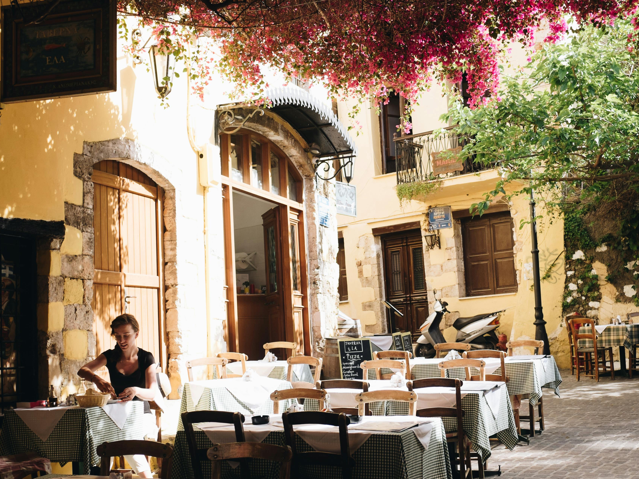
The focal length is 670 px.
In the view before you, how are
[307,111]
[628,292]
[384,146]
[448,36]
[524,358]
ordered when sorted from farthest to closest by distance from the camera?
1. [384,146]
2. [628,292]
3. [307,111]
4. [524,358]
5. [448,36]

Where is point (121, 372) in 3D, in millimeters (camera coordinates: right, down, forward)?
(-1512, 1017, 5138)

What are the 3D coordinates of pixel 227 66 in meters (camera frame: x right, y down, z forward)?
(-0.89, -1.69, 6.53)

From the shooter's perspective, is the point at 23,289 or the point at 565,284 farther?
the point at 565,284

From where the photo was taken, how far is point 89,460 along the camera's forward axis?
14.5ft

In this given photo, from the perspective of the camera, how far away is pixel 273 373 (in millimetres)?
7446

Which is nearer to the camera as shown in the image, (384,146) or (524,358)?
(524,358)

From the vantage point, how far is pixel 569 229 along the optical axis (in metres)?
13.2

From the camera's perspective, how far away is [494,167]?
13.4 meters

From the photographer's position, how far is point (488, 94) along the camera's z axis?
10696 millimetres

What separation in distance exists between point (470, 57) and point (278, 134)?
4.61 m

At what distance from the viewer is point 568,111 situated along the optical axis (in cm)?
952

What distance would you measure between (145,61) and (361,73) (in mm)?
2799

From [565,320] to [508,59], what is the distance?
641cm

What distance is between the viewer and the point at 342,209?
11.5 metres

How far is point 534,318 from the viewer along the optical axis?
13258mm

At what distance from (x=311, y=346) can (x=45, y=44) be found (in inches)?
274

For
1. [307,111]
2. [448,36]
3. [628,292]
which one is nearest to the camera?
[448,36]

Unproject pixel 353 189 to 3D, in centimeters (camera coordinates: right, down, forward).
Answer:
(60, -90, 1188)

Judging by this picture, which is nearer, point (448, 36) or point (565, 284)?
point (448, 36)

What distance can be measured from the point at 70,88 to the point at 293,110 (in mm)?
5653

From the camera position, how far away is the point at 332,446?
361cm

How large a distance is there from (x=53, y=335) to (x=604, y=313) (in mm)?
10316
